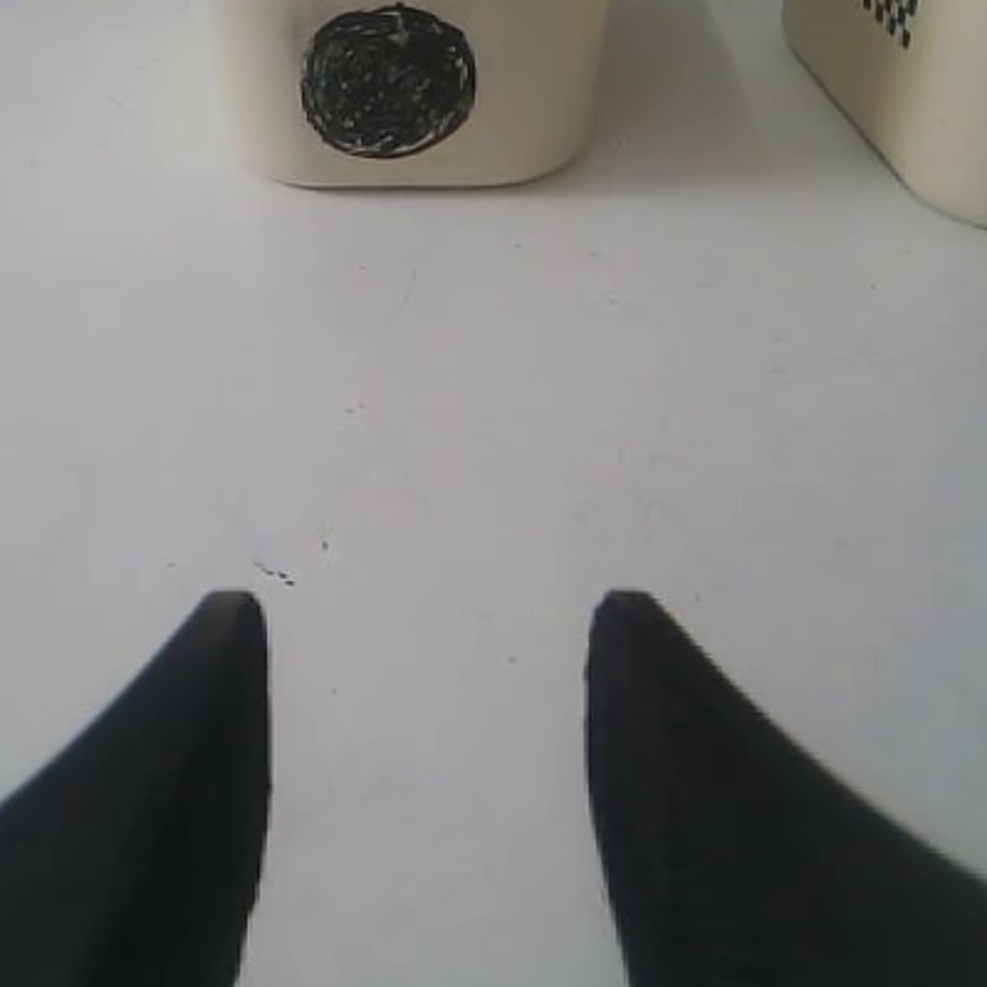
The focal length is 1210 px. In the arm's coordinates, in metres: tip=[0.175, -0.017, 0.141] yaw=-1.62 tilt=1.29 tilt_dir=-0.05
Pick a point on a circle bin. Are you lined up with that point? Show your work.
Circle bin: pixel (394, 3)
Where the gripper would land if lowered vertically: below the image
Error right in the image ≈ -0.009 m
Error up in the image ≈ 0.351 m
Image right, in the arm's axes = (cos(yaw), sin(yaw)) = (cos(-1.62), sin(-1.62)) = (-0.049, -0.999)
Image up, in the arm's axes = (-sin(yaw), cos(yaw)) = (0.999, -0.049)
Move = error right · image right + error up · image up = -0.009 · (-0.049, -0.999) + 0.351 · (0.999, -0.049) = (0.351, -0.008) m
Target = tip + move = (0.175, -0.017) + (0.351, -0.008) = (0.526, -0.025) m
Distance to move = √(0.351² + (-0.008)²) = 0.351 m
Lined up (within 0.02 m)? 0.351 ≥ 0.02, so no
